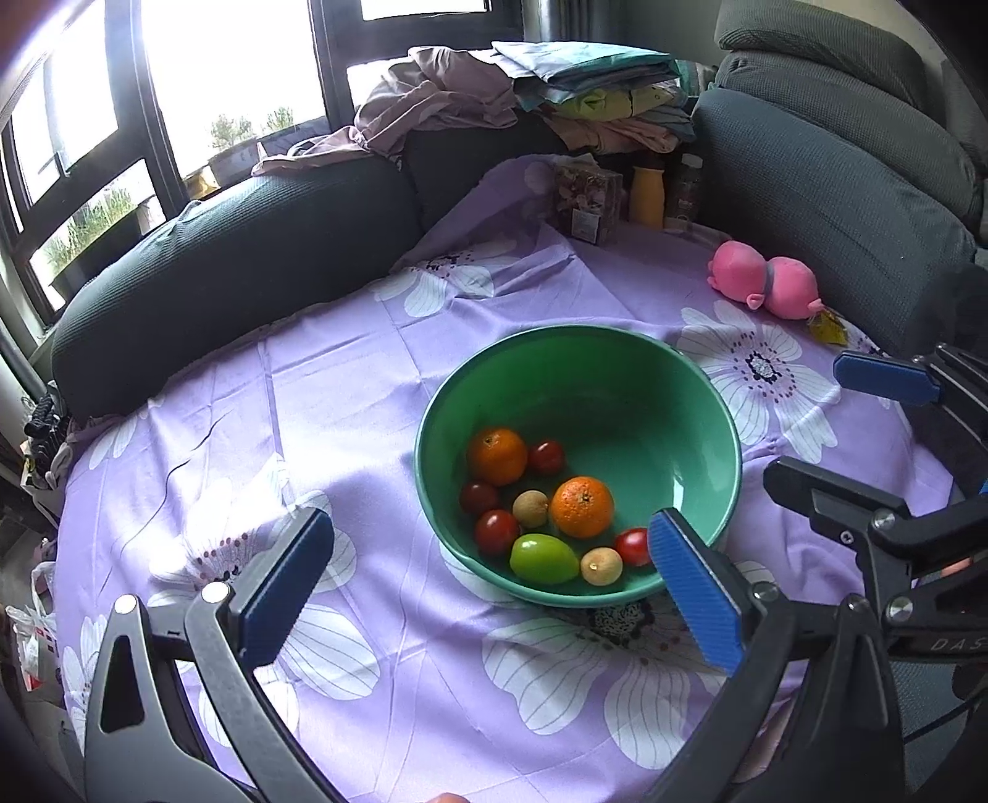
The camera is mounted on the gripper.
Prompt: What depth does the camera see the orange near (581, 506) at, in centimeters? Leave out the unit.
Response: 23.4

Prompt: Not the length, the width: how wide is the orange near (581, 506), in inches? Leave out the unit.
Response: 1.6

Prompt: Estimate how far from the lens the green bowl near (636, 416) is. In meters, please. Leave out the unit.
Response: 0.295

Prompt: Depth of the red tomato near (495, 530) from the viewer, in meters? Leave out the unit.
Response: 0.240

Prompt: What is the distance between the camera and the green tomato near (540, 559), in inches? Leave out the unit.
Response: 8.7

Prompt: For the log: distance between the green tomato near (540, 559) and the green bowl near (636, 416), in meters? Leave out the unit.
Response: 0.143

